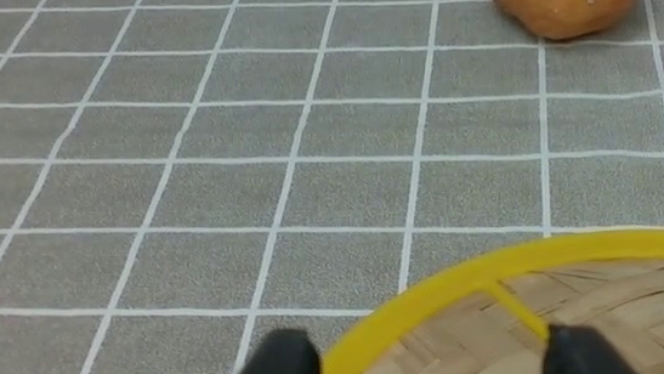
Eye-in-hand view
Question: Camera distance of the surface at [234, 24]?
Answer: about 0.496 m

Question: depth from camera for the surface at [215, 12]
Answer: about 0.508 m

Question: What is the depth value of the surface at [168, 78]?
Answer: about 0.467 m

Question: Now find how far the surface at [168, 78] is from the surface at [215, 12].
Answer: about 0.056 m

Question: Could you figure out which of the surface at [312, 210] and the surface at [220, 63] is farther away?
Answer: the surface at [220, 63]

Question: Need depth of the surface at [71, 271] from the camera.
Answer: about 0.379 m

Question: Could you estimate how far the surface at [287, 165] is from the camera?
Answer: about 0.410 m

